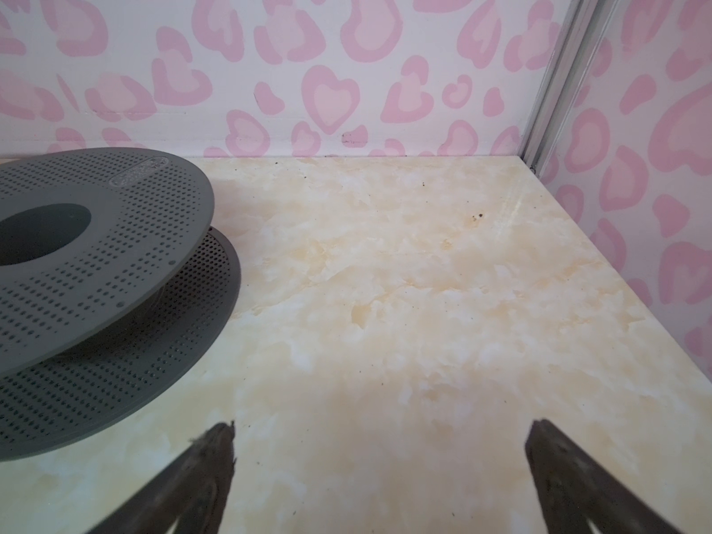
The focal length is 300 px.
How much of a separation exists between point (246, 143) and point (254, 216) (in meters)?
0.16

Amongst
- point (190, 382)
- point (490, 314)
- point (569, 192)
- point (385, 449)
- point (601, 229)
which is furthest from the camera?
point (569, 192)

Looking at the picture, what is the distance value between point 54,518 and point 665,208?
19.25 inches

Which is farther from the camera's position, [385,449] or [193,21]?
[193,21]

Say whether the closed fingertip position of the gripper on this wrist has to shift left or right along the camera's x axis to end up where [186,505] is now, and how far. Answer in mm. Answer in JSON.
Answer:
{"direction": "left", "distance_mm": 47}

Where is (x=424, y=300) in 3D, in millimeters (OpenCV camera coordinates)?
(57, 26, 240)

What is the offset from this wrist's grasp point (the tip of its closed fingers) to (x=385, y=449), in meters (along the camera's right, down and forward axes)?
(0.010, 0.047, 0.075)

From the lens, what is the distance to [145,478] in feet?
0.54

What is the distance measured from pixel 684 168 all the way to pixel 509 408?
0.895 feet

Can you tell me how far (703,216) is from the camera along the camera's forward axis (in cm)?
23.6

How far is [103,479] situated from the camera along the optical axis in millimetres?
166

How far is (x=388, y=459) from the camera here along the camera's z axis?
0.544 ft

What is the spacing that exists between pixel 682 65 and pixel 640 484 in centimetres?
33.2

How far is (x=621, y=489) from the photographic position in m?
0.06

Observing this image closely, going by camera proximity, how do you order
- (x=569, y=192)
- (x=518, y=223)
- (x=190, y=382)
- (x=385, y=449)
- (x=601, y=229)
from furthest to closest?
(x=569, y=192), (x=601, y=229), (x=518, y=223), (x=190, y=382), (x=385, y=449)

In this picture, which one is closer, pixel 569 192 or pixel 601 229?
pixel 601 229

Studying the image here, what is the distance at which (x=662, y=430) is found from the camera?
0.17 metres

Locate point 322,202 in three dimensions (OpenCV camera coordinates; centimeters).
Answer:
(-3.5, -6.6, 33.2)

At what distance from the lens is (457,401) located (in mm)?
186

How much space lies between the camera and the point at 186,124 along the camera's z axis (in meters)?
0.41

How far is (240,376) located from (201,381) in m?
0.02

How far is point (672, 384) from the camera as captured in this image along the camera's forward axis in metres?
0.19

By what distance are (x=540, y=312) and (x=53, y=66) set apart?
56.0cm

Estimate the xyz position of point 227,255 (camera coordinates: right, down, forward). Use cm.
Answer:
(-11.1, -0.9, 27.2)

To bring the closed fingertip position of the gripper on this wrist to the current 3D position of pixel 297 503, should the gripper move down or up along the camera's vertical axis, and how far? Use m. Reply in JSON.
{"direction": "down", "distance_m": 0.062}

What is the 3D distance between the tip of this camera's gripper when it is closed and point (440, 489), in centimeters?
9.5
